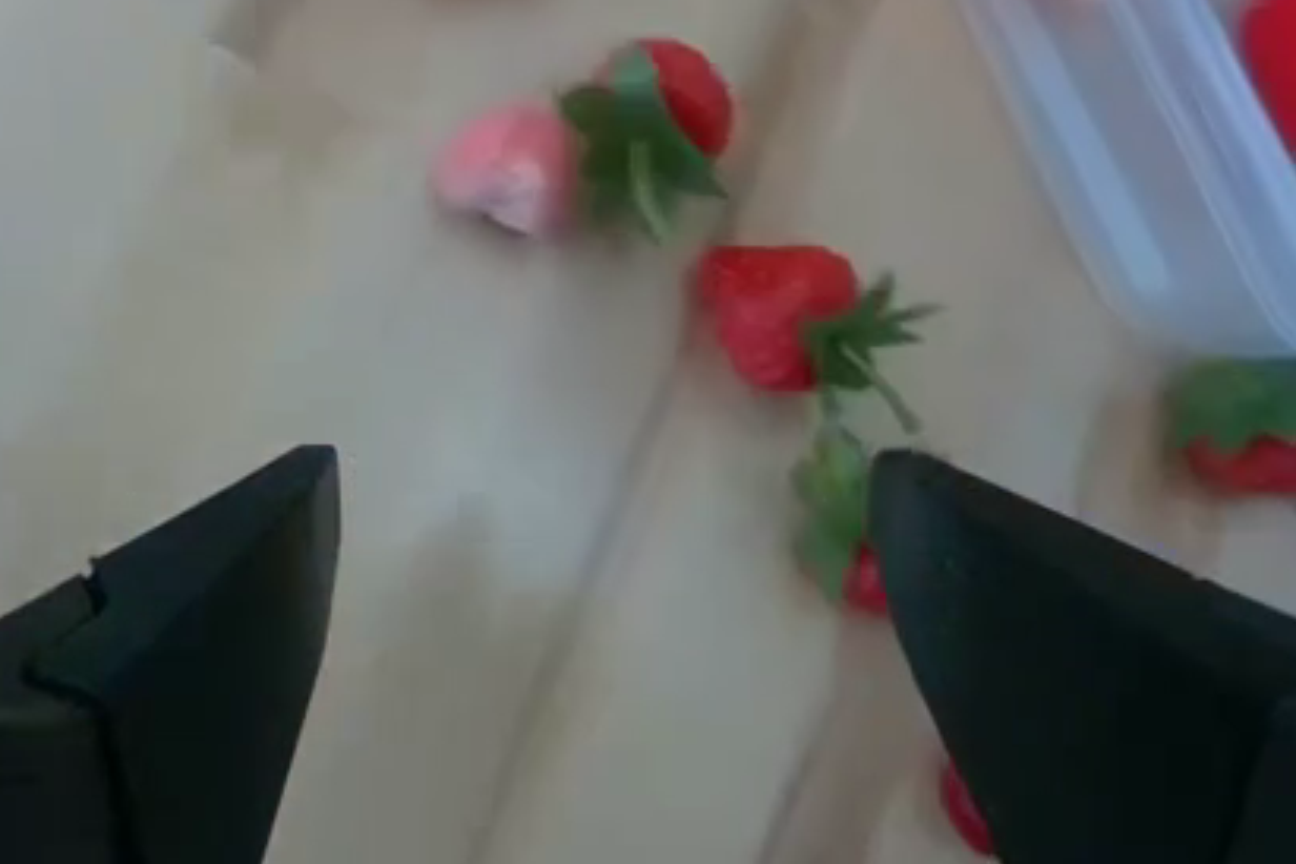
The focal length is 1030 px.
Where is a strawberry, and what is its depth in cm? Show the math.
Location: (651, 111)
Edges: (585, 185), (723, 85)
Apparent span = √((723 - 585)² + (185 - 85)²) = 170 px
Physical span ≈ 3.7 cm
Depth = focal length × physical span / apparent span = 1030 × 3.7 / 170 = 22.4 cm
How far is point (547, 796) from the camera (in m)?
0.20
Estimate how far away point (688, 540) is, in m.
0.22
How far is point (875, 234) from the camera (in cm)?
24.4
